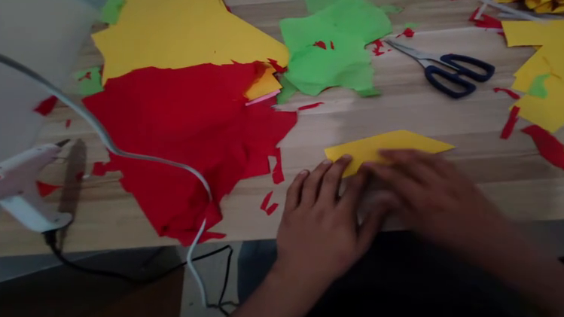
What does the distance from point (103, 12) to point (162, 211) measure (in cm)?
52.3

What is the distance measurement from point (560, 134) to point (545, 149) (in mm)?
36

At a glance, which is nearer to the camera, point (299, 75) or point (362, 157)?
point (362, 157)

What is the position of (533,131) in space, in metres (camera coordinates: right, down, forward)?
(0.307, -0.036, 0.229)

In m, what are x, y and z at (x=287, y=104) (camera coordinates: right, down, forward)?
(0.007, -0.100, 0.328)

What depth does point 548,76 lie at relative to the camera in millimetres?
224

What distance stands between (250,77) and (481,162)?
0.345 metres

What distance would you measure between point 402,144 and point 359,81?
132 mm

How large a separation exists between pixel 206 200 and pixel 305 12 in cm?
40.9

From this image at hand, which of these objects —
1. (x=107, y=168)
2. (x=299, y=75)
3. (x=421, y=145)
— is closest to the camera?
(x=421, y=145)

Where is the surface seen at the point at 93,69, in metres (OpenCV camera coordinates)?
(-0.310, -0.204, 0.444)

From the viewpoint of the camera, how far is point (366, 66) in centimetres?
29.4

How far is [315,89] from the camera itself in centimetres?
31.4

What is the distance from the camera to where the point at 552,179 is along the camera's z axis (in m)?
0.217

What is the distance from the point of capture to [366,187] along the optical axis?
0.271 meters

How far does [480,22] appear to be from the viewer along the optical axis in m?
0.259

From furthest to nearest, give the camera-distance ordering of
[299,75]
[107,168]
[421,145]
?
1. [107,168]
2. [299,75]
3. [421,145]

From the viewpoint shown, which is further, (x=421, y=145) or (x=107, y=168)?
(x=107, y=168)

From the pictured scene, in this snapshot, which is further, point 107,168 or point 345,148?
point 107,168

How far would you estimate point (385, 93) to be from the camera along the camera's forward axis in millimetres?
289

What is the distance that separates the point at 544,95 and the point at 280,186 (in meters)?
0.380

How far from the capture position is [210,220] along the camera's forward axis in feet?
1.092

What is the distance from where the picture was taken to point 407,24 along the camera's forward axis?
0.961 ft
